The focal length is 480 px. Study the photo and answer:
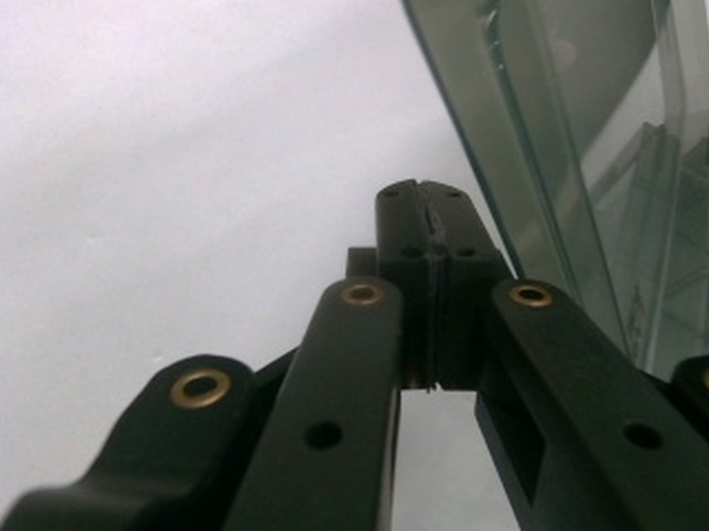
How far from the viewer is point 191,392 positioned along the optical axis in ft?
0.22

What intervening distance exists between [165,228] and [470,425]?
115 mm

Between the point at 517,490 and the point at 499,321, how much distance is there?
2.6cm

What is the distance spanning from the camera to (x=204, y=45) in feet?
0.67

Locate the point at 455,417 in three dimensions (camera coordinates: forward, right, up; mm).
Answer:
(148, 32, -47)

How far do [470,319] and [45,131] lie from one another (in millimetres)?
156

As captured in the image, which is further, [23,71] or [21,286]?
[23,71]

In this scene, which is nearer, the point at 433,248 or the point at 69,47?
the point at 433,248

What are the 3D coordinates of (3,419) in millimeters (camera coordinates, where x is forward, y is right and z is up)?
(124, -86, -38)

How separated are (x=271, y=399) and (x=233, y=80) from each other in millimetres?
161

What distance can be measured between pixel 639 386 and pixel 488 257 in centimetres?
3.6

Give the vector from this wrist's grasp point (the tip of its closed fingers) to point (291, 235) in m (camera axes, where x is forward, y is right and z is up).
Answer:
(0.060, -0.034, 0.006)

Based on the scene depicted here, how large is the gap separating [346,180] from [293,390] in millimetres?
133

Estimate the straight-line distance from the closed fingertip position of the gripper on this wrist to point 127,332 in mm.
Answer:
87

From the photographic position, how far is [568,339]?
0.07 m

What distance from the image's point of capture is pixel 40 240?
148mm

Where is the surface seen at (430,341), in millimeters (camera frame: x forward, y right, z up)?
(90, 15, -14)

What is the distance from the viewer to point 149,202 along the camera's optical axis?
0.531ft

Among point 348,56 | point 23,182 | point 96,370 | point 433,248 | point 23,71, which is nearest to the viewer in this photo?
point 433,248

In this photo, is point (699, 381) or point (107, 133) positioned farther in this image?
point (107, 133)

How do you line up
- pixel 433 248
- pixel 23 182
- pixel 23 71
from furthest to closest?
pixel 23 71
pixel 23 182
pixel 433 248

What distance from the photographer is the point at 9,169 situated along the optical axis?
15.7 centimetres

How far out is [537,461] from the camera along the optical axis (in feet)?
0.23

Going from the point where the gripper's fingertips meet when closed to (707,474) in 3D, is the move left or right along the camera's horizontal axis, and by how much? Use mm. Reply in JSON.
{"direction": "right", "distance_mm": 23}

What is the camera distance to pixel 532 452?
72mm

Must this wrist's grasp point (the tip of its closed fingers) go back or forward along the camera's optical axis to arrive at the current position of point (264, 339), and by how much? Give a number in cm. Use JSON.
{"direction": "forward", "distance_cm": 4.1}

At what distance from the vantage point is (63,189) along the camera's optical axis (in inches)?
6.20
